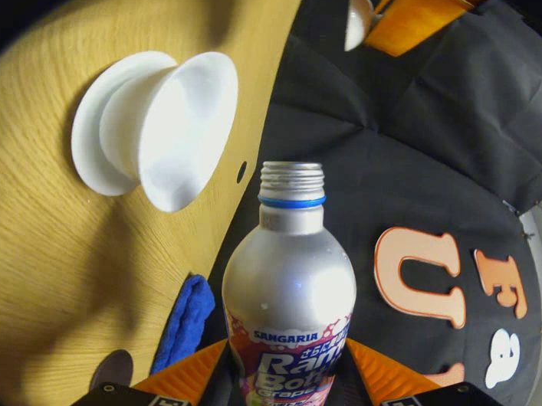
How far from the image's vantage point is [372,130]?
2.738 feet

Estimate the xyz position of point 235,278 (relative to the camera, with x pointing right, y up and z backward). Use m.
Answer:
(-0.014, -0.032, -0.089)

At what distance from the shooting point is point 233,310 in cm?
8.7

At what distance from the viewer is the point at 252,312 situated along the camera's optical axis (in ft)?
0.265

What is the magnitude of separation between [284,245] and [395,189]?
743 mm

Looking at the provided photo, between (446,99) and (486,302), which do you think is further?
(446,99)

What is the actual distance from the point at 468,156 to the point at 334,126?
0.580 meters

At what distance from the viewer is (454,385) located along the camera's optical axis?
0.048 metres

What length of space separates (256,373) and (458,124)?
98.6 centimetres

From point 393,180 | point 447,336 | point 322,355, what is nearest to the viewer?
point 322,355

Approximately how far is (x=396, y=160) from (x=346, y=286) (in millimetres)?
838

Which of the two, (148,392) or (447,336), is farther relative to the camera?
(447,336)

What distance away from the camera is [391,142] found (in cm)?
83.0

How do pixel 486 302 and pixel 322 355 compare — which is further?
pixel 486 302

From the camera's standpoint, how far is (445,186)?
76.4 cm

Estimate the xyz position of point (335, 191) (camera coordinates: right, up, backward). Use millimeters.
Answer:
(180, 41, -677)

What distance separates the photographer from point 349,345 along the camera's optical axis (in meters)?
0.108

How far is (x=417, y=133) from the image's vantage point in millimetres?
772

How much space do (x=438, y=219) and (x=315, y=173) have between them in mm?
784

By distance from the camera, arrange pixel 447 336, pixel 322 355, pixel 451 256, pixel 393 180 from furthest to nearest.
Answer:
pixel 393 180 > pixel 451 256 > pixel 447 336 > pixel 322 355

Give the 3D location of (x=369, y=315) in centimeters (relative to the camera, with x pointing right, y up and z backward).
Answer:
(21.3, -27.1, -44.9)

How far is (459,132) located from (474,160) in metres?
0.191

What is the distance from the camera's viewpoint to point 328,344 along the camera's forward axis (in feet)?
0.269
